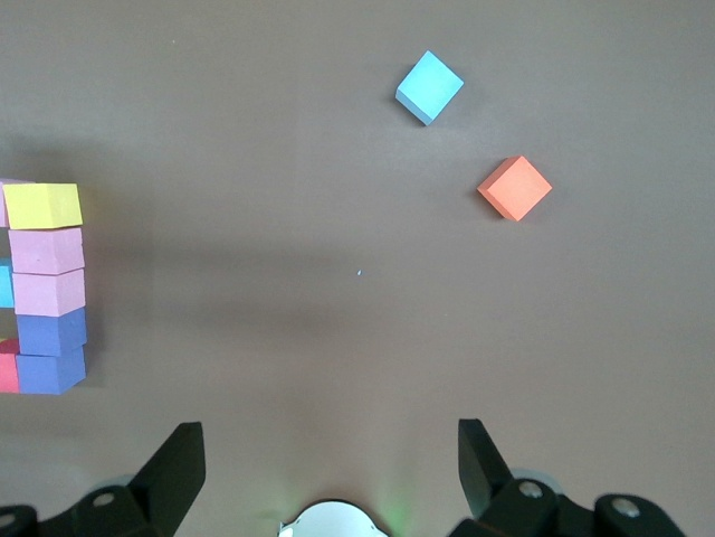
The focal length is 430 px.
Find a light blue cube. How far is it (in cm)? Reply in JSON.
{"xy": [430, 84], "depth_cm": 53.8}
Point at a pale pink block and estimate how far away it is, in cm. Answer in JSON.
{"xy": [40, 295], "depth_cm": 60.4}
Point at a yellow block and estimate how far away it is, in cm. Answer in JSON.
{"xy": [38, 206], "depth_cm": 57.7}
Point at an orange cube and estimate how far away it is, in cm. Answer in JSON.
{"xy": [515, 187], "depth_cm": 55.9}
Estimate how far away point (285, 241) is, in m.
0.640
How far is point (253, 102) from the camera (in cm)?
60.3
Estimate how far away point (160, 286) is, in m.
0.659
